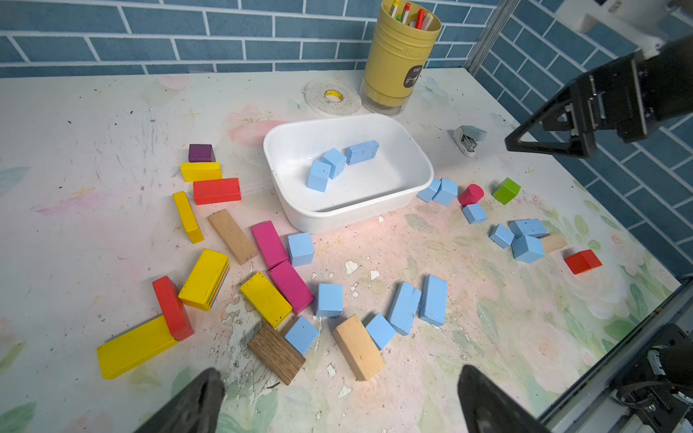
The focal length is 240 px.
Which side of the red block near x=164, y=287, right or left in the image, would need padding to protect it from a sideways knock against the tan block near x=362, y=354?
[a] right
[b] left
a
Suppose you trimmed away the left half of the picture. Would most of the red block near x=164, y=287 remain?
[a] no
[b] yes
a
To reach the pink round block near x=473, y=194 starting at the tan block near x=362, y=354, which would be the wrong way to move in the image, left or right?
[a] right
[b] left
b
If the picture were mirrored top-to-bottom, would the red block near x=164, y=287 then sit nearer the bottom edge than the pink round block near x=473, y=194?
[a] yes
[b] no
b
